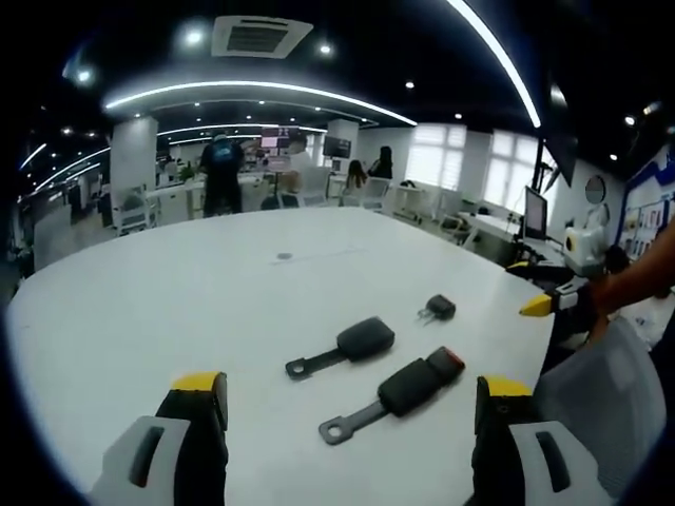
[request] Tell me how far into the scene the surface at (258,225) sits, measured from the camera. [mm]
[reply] 832 millimeters
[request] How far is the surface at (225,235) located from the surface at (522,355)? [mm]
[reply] 898 millimeters
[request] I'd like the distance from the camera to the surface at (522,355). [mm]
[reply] 307 millimeters
